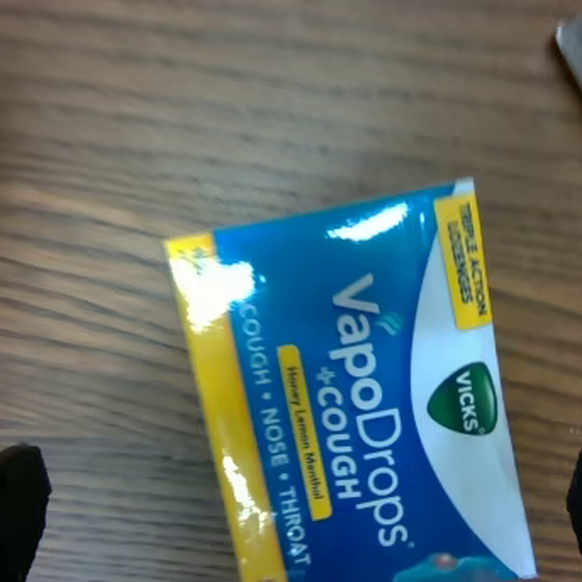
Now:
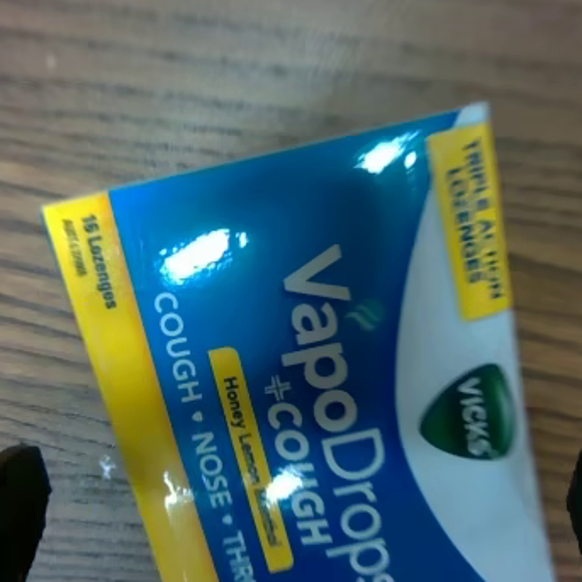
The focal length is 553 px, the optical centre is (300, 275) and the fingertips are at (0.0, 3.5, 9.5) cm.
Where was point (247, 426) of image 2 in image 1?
[302, 404]
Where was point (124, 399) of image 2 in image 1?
[214, 381]
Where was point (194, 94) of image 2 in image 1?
[262, 165]
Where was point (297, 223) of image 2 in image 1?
[343, 258]
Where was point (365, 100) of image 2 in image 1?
[387, 174]
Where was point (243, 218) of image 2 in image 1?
[305, 254]
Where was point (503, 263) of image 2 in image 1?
[486, 290]
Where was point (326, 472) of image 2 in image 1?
[358, 441]
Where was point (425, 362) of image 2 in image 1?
[431, 359]
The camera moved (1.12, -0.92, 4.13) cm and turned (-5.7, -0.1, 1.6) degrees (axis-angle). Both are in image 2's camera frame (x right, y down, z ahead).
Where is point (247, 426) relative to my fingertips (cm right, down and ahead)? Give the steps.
In image 1: (302, 404)
Lens distortion: small
With the camera's turn undone = (302, 404) rotated by (5.7, 0.1, -1.6) degrees = (306, 347)
Disparity in y = 347 − 426 = -79 px
Pixels from centre = 347 − 275 = 72 px
Depth = (focal length × move down − pixels from centre × move ahead) / disparity = (553 × (-0.92) − 72 × 4.13) / (-79) = (-508.76 − 297.36) / (-79) = -806.12 / (-79) = 10.2 cm
Right of the camera = (x − centre x) × depth / focal length = (247 − 300) × 10.2 / 553 = -1.0 cm
Down from the camera = (y − centre y) × depth / focal length = (426 − 275) × 10.2 / 553 = 2.8 cm
From the fingertips = (right, down, depth) − fingertips = (-1.0, 2.8, 10.2) − (0.0, 3.5, 9.5) = (-1.0, -0.7, 0.7) cm
Would closing now pinch that exact spot? maybe
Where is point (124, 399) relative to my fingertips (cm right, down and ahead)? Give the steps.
In image 1: (214, 381)
Lens distortion: small
With the camera's turn undone = (214, 381) rotated by (5.7, 0.1, -1.6) degrees = (218, 327)
Disparity in x = 218 − 124 = 94 px
Pixels from centre = 218 − 300 = -82 px
Depth = (focal length × move right − pixels from centre × move ahead) / disparity = (553 × 1.12 − (-82) × 4.13) / 94 = (619.36 − (-338.66)) / 94 = 958.02 / 94 = 10.2 cm
Right of the camera = (x − centre x) × depth / focal length = (124 − 300) × 10.2 / 553 = -3.2 cm
Down from the camera = (y − centre y) × depth / focal length = (399 − 275) × 10.2 / 553 = 2.3 cm
From the fingertips = (right, down, depth) − fingertips = (-3.2, 2.3, 10.2) − (0.0, 3.5, 9.5) = (-3.2, -1.2, 0.7) cm
Would closing now pinch that exact spot? maybe
